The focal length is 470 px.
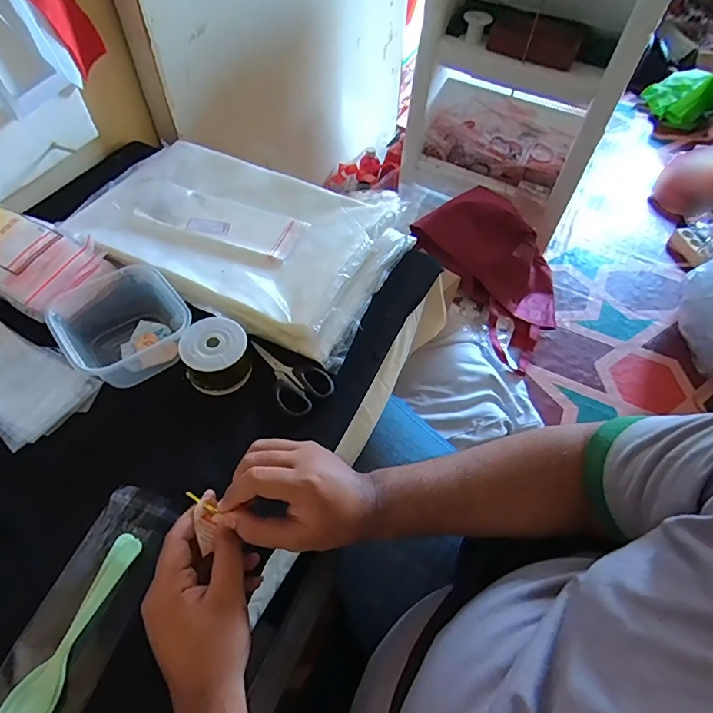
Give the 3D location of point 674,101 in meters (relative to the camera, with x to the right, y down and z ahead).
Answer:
(1.524, -1.223, 2.235)

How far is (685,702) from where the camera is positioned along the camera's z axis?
7.93 inches

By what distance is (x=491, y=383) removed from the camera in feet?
3.59

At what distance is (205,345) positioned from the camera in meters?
0.48

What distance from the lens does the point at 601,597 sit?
272mm

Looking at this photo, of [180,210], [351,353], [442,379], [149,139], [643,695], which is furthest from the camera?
[442,379]

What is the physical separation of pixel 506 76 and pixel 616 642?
50.96 inches

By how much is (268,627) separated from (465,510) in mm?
574

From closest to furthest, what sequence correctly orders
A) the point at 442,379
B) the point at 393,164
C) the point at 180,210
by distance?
1. the point at 180,210
2. the point at 442,379
3. the point at 393,164

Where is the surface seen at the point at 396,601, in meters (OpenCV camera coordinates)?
(0.043, 0.263, 0.503)

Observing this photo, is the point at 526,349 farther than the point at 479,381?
Yes

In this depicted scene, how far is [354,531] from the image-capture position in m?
0.38

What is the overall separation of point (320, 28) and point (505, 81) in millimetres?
513

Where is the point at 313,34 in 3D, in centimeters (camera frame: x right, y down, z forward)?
(-11.8, -87.3, 126.6)

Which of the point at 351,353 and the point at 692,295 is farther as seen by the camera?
the point at 692,295

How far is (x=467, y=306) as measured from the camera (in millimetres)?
1207

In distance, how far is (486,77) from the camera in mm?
1233

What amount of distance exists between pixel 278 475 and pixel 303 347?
0.20 m

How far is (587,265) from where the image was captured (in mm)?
1507

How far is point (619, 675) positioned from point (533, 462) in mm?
181

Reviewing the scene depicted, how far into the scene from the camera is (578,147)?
118.2 centimetres

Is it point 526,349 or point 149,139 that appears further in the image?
point 526,349

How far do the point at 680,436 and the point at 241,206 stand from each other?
21.67 inches
